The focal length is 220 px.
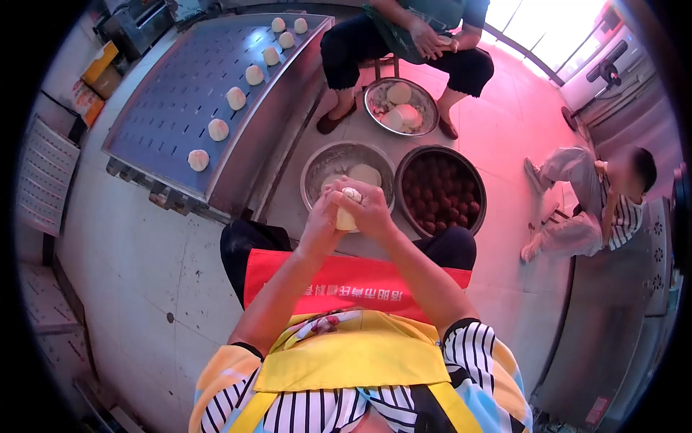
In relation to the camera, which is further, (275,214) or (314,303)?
(275,214)

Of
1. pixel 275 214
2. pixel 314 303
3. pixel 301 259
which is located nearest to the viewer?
pixel 301 259

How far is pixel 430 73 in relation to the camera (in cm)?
110.9

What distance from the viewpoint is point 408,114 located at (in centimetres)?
98.6

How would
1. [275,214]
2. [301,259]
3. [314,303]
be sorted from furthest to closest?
[275,214], [314,303], [301,259]

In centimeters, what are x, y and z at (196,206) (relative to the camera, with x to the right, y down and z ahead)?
(-57.8, -4.4, 67.1)

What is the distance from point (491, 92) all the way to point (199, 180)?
6.141ft

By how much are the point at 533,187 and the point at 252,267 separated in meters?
1.62

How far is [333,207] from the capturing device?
351mm

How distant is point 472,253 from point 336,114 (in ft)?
2.60

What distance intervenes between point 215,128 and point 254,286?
19.13 inches

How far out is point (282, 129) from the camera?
0.74 m

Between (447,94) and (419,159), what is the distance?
1.381ft

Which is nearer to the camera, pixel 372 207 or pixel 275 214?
pixel 372 207

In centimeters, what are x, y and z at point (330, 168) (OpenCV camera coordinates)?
(-9.9, -22.2, 95.7)

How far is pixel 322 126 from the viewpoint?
3.127ft

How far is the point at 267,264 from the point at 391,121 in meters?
0.87

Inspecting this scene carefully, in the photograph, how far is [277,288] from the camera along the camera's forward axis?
31.4 cm

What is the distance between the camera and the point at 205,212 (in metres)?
0.68

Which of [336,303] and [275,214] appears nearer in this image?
[336,303]

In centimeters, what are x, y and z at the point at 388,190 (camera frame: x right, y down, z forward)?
(14.5, -11.4, 88.1)

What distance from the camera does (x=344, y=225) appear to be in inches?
14.22

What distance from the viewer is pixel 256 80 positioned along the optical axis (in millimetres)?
609
